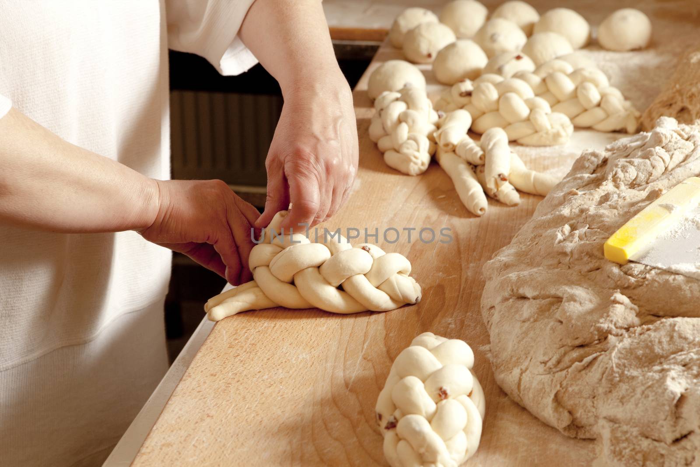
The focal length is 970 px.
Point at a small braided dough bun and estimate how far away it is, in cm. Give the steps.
Pixel: (318, 276)
Edges: (206, 303), (412, 278)
Apparent size = √((412 - 206)² + (303 - 278)²) = 208 px
True size ≈ 17.5 cm
Depth = focal length × true size / apparent size = 970 × 17.5 / 208 = 81.6 cm
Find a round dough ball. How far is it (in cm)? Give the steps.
Pixel: (394, 78)
Edges: (367, 83), (422, 73)
Apparent size = √((422 - 367)² + (83 - 73)²) = 56 px
True size ≈ 6.9 cm
Depth = focal length × true size / apparent size = 970 × 6.9 / 56 = 119.5 cm
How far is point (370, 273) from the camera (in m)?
0.819
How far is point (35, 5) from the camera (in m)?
0.808
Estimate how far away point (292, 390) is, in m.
0.746
